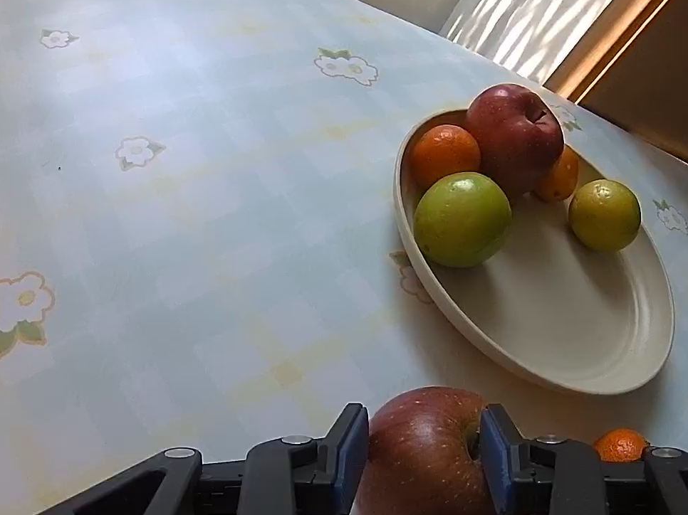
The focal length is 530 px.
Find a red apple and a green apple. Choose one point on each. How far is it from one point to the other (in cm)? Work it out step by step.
Red apple: at (516, 132), depth ≈ 27.7 cm
Green apple: at (461, 223), depth ≈ 24.3 cm
Gap in the image plane ≈ 6.4 cm
Depth gap = 27.7 - 24.3 = 3.4 cm
Total distance = sqrt(gap in the image plane^2 + depth gap^2) = sqrt(6.4^2 + 3.4^2) = 7.2 cm
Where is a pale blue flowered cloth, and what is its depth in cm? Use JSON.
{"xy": [129, 149], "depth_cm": 22.4}
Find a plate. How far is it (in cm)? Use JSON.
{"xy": [567, 315], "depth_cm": 29.8}
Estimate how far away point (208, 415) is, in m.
0.184
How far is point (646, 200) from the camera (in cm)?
43.3
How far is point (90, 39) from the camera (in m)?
0.245
